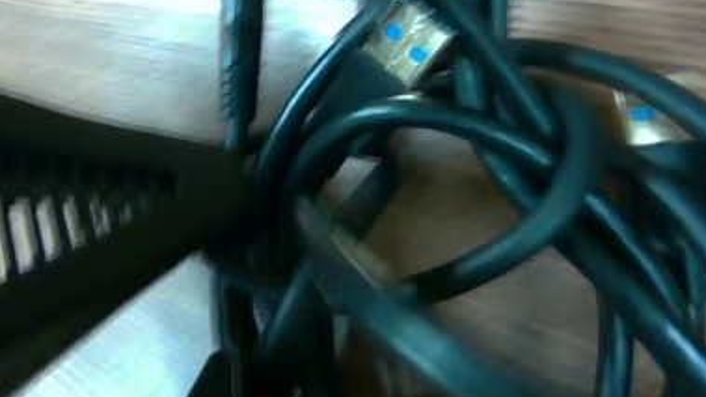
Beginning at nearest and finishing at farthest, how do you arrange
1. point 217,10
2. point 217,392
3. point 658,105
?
point 217,392 < point 658,105 < point 217,10

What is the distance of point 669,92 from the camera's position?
120mm

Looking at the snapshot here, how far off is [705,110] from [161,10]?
16.3 centimetres

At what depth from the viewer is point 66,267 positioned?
96 millimetres

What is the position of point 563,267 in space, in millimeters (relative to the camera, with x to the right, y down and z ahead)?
(46, 15, 145)

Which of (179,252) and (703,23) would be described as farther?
(703,23)

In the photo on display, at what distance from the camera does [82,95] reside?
221 mm

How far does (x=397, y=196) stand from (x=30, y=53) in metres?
0.177

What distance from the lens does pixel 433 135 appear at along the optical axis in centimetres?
15.7

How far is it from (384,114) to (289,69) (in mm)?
62

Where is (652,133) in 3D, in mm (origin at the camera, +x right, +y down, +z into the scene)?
(57, -13, 125)

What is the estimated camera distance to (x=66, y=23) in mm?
226

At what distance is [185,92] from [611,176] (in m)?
0.132

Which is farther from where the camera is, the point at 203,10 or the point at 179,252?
the point at 203,10

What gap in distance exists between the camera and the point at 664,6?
0.136 meters

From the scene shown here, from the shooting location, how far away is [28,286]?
9.1 centimetres

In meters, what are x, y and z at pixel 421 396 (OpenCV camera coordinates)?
(0.016, 0.049, 0.157)

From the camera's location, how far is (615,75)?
0.124 metres

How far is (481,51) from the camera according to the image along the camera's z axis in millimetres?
122

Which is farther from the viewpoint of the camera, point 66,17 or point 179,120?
point 66,17

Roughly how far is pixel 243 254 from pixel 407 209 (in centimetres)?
4.8

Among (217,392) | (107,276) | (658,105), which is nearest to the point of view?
(217,392)
